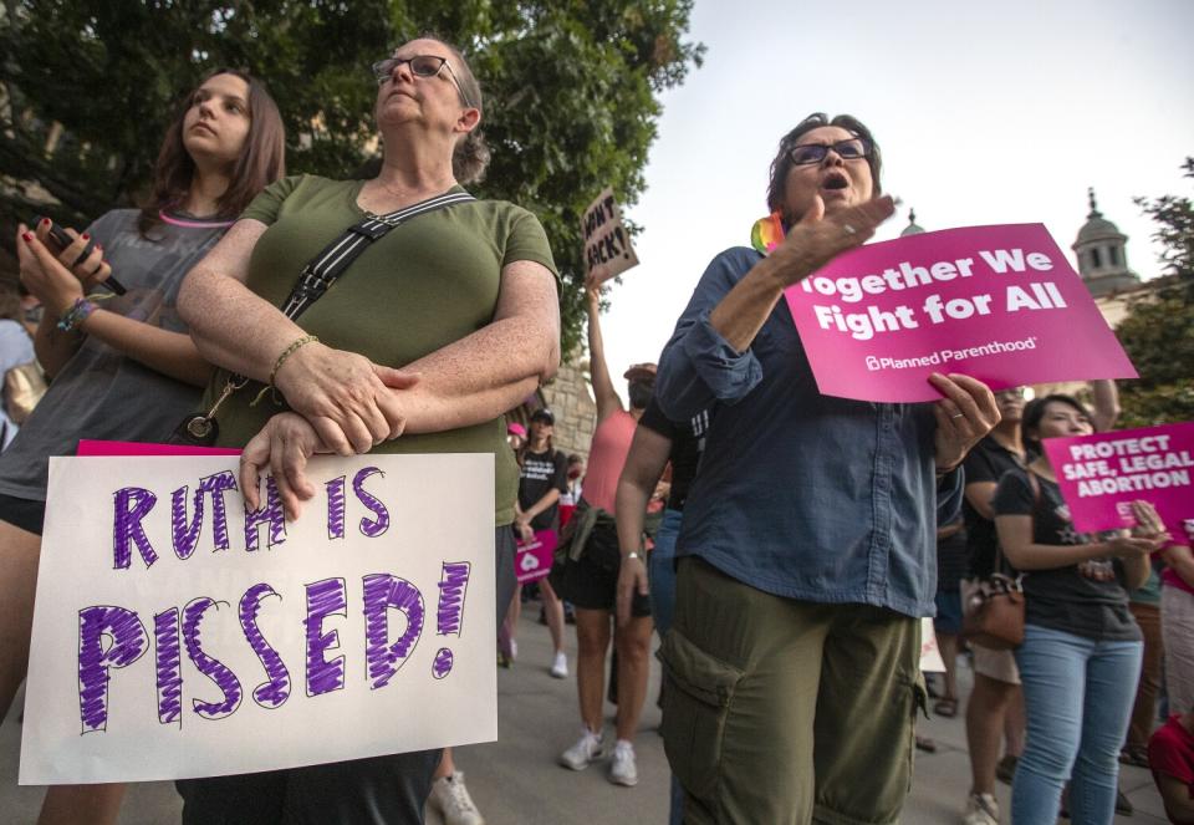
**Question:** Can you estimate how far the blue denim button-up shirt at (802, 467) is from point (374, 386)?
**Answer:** About 0.69 m, straight-line.

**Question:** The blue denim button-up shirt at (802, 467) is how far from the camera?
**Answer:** 1.50 m or so.

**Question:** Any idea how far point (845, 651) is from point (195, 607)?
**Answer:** I get 0.95 m.

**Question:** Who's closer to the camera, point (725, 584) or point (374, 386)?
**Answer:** Looks like point (374, 386).

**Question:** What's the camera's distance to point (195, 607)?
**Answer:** Roughly 1.15 m from the viewpoint.

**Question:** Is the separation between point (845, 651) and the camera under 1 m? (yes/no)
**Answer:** No

